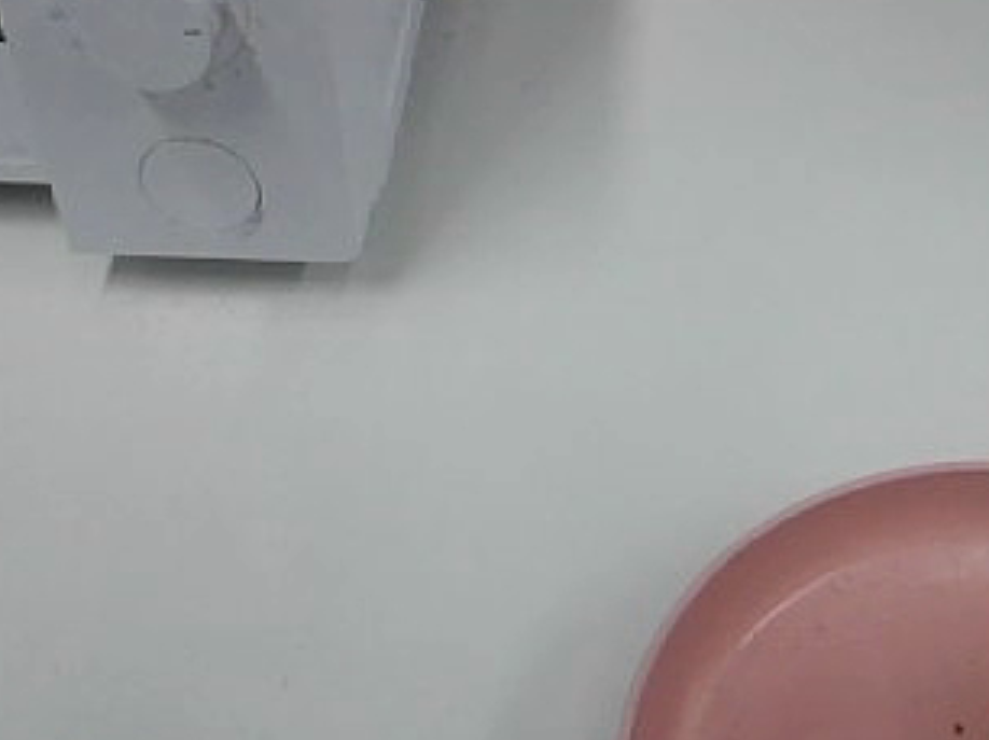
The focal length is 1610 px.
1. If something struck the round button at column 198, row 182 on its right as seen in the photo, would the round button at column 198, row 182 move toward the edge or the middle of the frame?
the edge
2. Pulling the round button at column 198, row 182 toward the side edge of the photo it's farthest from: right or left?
right
